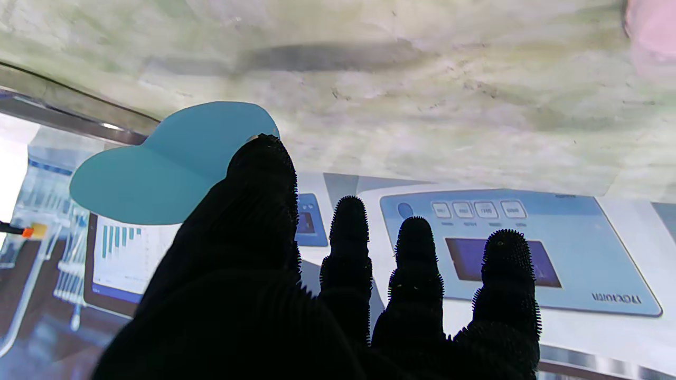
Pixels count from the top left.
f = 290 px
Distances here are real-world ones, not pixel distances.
<question>distance from pixel (213, 51) to pixel (158, 233)? Roughly is fine.</question>
<answer>63 cm</answer>
<question>Looking at this photo, what's the depth of pixel (401, 92)? Roughly is fine.</question>
<answer>16 cm</answer>
<question>I'm trying to figure out if pixel (442, 86) or pixel (51, 322) is closer to the camera. Which?</question>
<answer>pixel (442, 86)</answer>
<question>What's the camera's distance to pixel (213, 51)? Roughly is fine.</question>
<answer>15 cm</answer>
<question>Which one is farther, camera-wise: pixel (53, 220) or pixel (158, 233)?</question>
<answer>pixel (53, 220)</answer>
<question>Quick one: depth of pixel (184, 50)? Roughly is fine.</question>
<answer>15 cm</answer>
<question>Distance between pixel (53, 220) and pixel (442, 86) please
Roughly is fine.</question>
<answer>103 cm</answer>
<question>How far would I have to move to get from pixel (51, 322) to pixel (184, 50) in a straight line? Roughly is fine.</question>
<answer>90 cm</answer>
